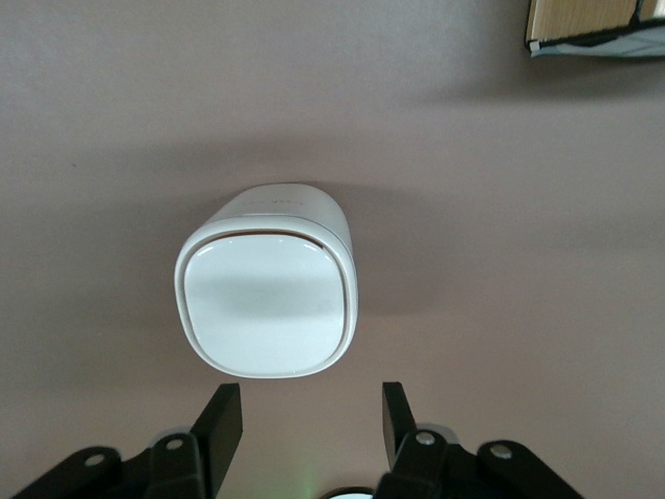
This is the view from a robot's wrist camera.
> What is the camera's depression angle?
67°
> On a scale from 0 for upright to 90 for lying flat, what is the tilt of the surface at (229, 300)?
89°
